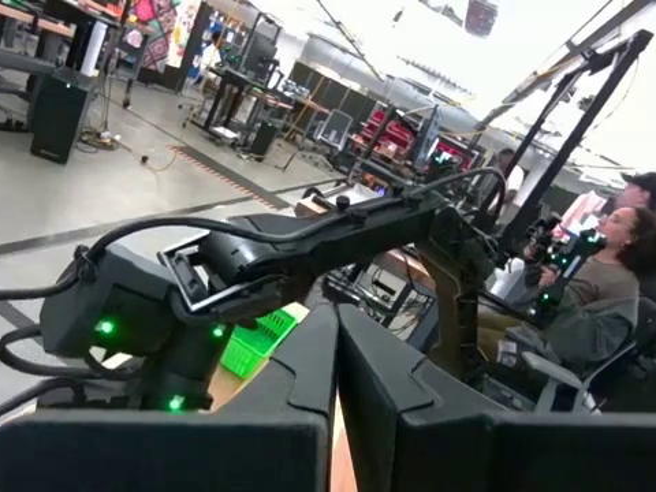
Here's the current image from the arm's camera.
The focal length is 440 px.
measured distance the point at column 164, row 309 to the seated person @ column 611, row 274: 1.9 m
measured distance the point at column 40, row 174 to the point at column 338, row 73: 3.7 m
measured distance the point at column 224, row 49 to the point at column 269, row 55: 0.6 m
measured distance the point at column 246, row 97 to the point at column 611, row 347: 5.1 m
